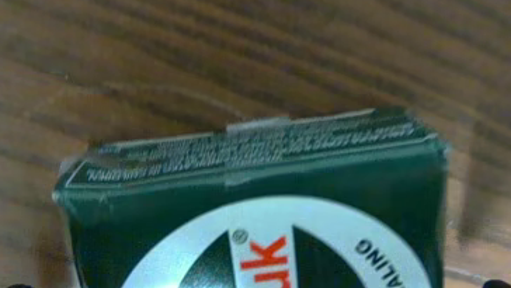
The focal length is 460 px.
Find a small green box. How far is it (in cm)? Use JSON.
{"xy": [259, 229], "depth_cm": 7.1}
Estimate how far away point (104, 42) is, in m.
0.08
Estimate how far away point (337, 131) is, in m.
0.08
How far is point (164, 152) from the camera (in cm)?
8.2
